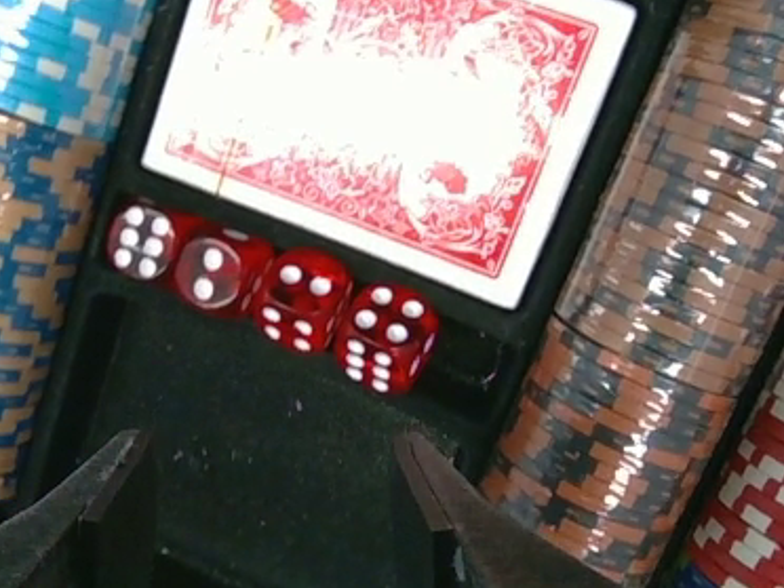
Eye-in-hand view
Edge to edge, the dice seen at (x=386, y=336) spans 2.0 cm.
